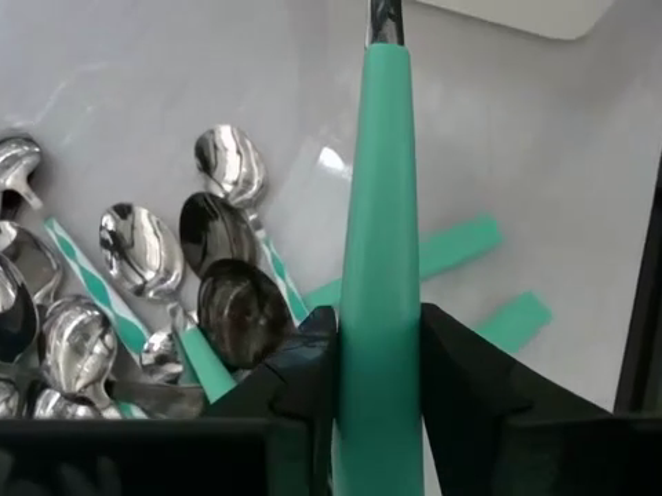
ok so the point at (x=352, y=354) and the point at (x=137, y=341), which one is further away from the camera in this shot
Return JSON.
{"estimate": "point at (x=137, y=341)"}
Compute the depth of the point at (x=276, y=236) in camera coordinates. Report lengths in millimeters. Return JSON.
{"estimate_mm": 255}
Camera-to-point at (x=61, y=160) range? Report lengths in millimeters. Return JSON.
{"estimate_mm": 274}
From the point at (x=61, y=160), how far is the point at (x=257, y=157)? Report lengths in millimeters. Return JSON.
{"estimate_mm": 126}
Looking at this photo, what's the depth of the point at (x=257, y=157)? Report lengths in millimeters. Return JSON.
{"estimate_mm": 260}
Is the point at (x=145, y=64) nearer than 690 millimeters to the camera or not? Return JSON.
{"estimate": true}
Estimate the real-world distance between the point at (x=352, y=354) and the point at (x=276, y=236). Report lengths in millimeters. Return JSON.
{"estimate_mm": 170}
